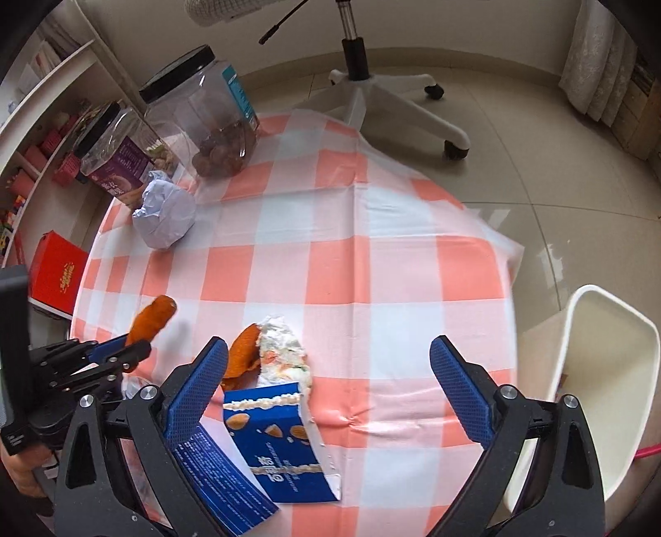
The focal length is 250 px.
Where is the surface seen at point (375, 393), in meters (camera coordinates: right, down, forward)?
(0.033, 0.090, 0.168)

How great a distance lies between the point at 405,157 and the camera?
1.891ft

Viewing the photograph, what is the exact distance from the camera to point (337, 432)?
6.37 inches

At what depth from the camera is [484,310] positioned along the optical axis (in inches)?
6.81

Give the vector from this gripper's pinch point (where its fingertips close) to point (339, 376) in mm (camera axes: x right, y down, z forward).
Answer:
(6, 43, 49)

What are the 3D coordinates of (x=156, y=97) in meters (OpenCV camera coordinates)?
(-0.179, -0.178, 0.170)

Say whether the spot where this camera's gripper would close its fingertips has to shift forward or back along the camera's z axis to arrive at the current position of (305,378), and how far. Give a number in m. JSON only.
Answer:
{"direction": "forward", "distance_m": 0.035}

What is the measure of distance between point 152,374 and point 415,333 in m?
0.267

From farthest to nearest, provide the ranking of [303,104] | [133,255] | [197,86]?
[303,104] > [133,255] > [197,86]

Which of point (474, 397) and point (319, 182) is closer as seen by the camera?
point (474, 397)

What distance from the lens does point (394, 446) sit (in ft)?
0.491

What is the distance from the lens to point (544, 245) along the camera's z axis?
424 mm

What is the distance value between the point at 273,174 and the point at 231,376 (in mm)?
212

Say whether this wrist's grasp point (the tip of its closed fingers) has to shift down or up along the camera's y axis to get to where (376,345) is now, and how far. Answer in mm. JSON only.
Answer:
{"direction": "down", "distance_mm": 20}

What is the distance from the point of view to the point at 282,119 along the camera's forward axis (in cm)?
32.1

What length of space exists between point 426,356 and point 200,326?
202mm

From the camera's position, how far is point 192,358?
0.209 metres

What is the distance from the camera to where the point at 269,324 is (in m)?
0.172

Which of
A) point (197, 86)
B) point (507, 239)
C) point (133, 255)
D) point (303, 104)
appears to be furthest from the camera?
point (303, 104)

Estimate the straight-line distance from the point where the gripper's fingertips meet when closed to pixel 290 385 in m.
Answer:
0.047

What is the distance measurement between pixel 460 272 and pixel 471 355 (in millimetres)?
67

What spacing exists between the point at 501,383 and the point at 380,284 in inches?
5.04

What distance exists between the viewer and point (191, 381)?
7.5 cm

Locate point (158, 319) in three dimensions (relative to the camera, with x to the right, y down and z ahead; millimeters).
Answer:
(-160, 46, 195)

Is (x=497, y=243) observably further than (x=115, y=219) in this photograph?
No

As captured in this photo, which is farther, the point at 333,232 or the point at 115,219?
the point at 115,219

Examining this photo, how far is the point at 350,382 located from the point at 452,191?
1.662 feet
